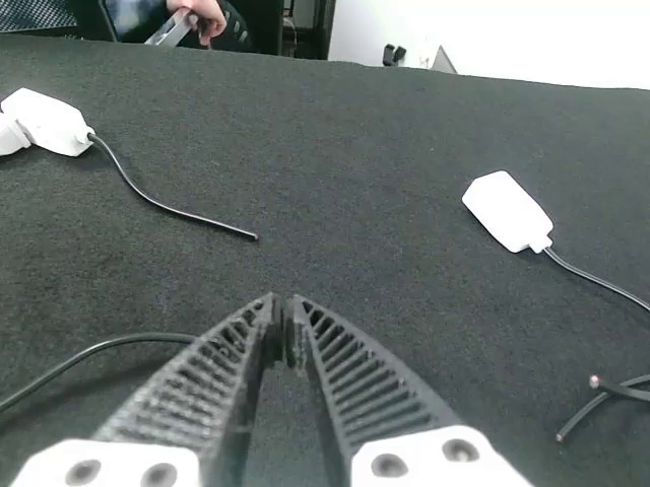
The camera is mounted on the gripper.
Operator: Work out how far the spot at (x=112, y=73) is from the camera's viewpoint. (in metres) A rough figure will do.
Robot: 0.36 m.
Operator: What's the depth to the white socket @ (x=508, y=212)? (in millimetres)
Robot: 272 mm, roughly.
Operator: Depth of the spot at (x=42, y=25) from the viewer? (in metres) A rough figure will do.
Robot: 0.43 m, roughly.
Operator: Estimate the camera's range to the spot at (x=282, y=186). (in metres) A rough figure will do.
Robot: Roughly 0.29 m from the viewpoint.
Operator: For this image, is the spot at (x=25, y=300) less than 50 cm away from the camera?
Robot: Yes
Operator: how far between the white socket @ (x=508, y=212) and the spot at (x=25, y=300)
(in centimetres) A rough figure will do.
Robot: That's roughly 26 cm.
